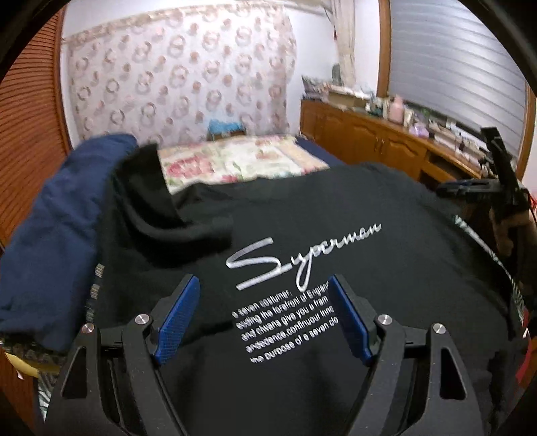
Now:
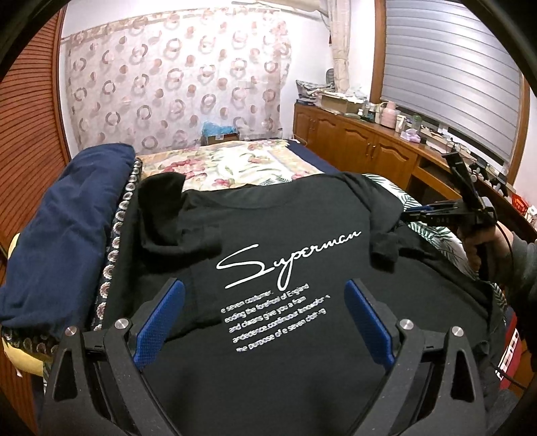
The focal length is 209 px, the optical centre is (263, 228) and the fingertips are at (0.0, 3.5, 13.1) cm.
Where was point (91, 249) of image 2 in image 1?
[85, 245]
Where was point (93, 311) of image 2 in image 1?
[83, 316]
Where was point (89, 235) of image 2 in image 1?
[84, 230]
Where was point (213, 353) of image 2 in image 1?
[223, 364]
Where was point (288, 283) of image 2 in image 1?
[307, 282]
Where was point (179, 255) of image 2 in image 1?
[186, 251]
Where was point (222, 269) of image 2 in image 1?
[232, 267]
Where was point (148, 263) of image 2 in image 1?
[150, 260]
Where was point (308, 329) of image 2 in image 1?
[331, 334]
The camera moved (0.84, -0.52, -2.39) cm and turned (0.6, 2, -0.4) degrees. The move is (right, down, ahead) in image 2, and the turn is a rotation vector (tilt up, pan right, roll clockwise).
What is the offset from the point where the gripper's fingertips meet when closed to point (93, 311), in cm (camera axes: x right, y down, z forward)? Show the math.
Same point in image 1: (83, 316)
Lens distortion: too large to triangulate
Depth ~ 11.2 cm
Right of the camera ~ -13.3 cm
Down from the camera ~ 6.6 cm
From the fingertips = (right, down, depth) - fingertips = (-13.3, 6.6, 11.2) - (0.0, 3.5, 13.1) = (-13.3, 3.1, -1.9) cm
Between the fingers? no
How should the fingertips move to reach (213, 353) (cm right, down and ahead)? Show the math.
Same point in image 1: (223, 364)
Lens distortion: significant, but it mostly cancels in the depth
Without the rotation = (223, 364) rotated by (-0.6, -2, 0.4) degrees = (214, 368)
Disparity in y = 368 - 353 = 15 px
Pixels from centre = 368 - 228 = 140 px
Depth = (focal length * move down - pixels from centre * move ahead) / disparity = (209 * (-0.52) - 140 * (-2.39)) / 15 = (-108.68 - (-334.6)) / 15 = 225.92 / 15 = 15.1 cm
Right of the camera ~ -4.3 cm
Down from the camera ~ 10.7 cm
From the fingertips = (right, down, depth) - fingertips = (-4.3, 10.7, 15.1) - (0.0, 3.5, 13.1) = (-4.3, 7.2, 2.0) cm
Between the fingers? no
